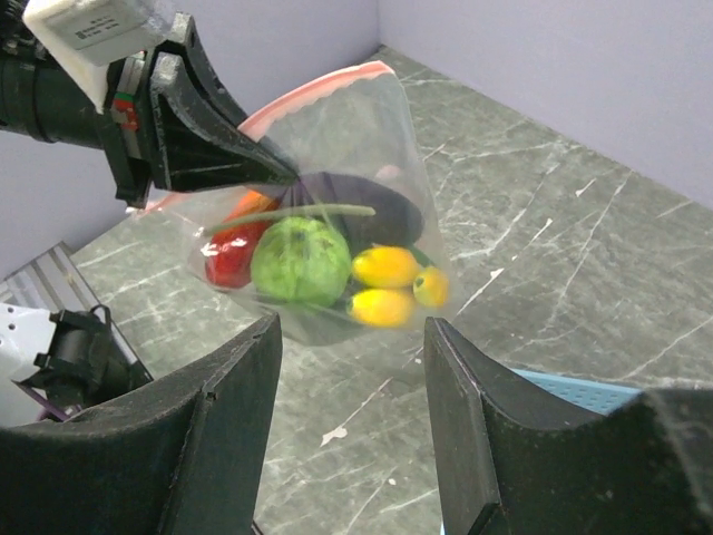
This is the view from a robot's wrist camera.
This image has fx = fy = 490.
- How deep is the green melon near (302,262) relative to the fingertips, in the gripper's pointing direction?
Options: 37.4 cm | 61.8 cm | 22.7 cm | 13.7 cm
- 13.7 cm
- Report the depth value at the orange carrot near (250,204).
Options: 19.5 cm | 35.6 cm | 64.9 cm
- 35.6 cm
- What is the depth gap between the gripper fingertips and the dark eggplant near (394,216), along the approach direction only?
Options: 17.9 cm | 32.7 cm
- 17.9 cm
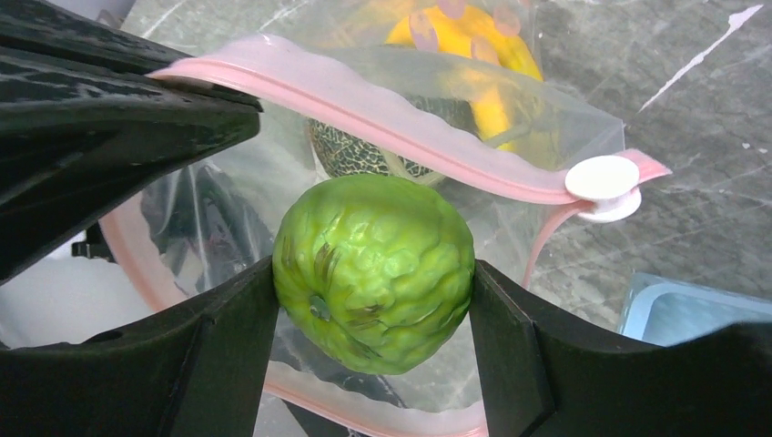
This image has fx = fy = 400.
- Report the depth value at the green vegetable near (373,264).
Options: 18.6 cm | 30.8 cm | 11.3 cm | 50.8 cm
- 11.3 cm
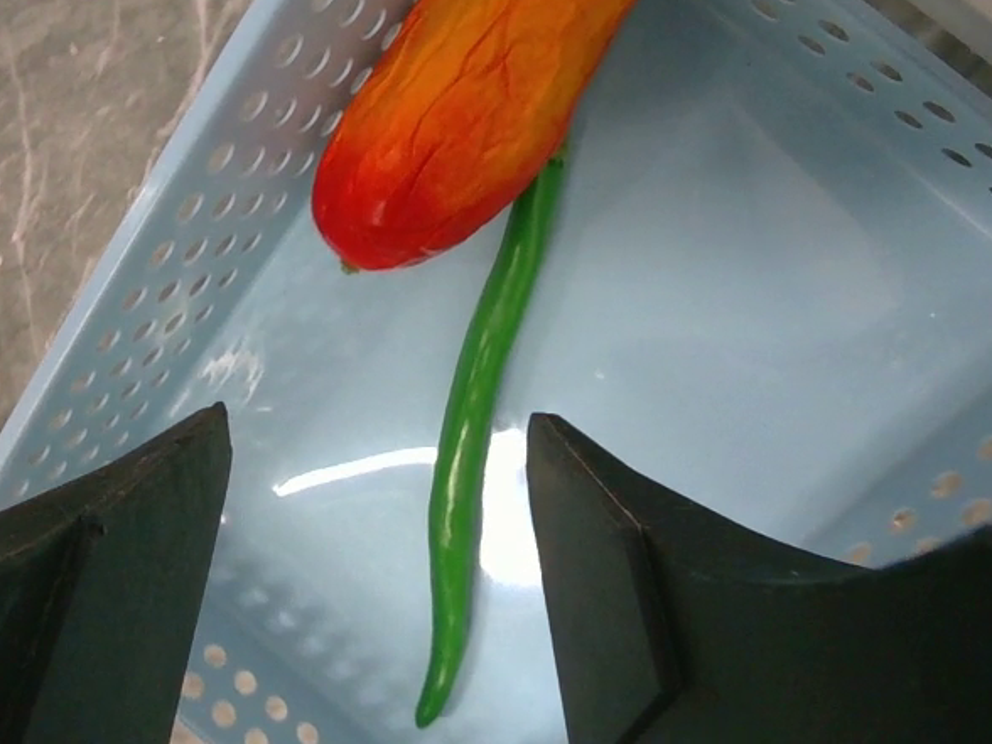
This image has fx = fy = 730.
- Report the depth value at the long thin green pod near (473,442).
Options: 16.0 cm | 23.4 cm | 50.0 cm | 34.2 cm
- 23.4 cm
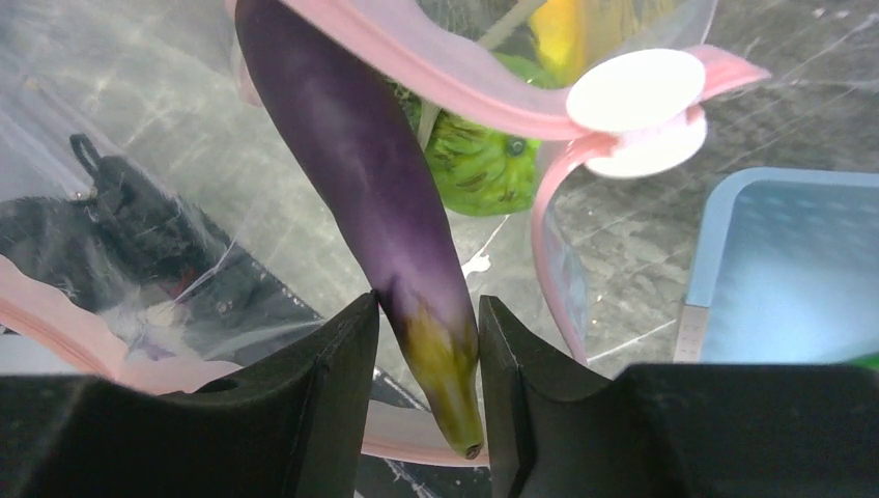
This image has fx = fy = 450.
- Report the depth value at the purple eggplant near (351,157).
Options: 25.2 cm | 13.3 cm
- 13.3 cm
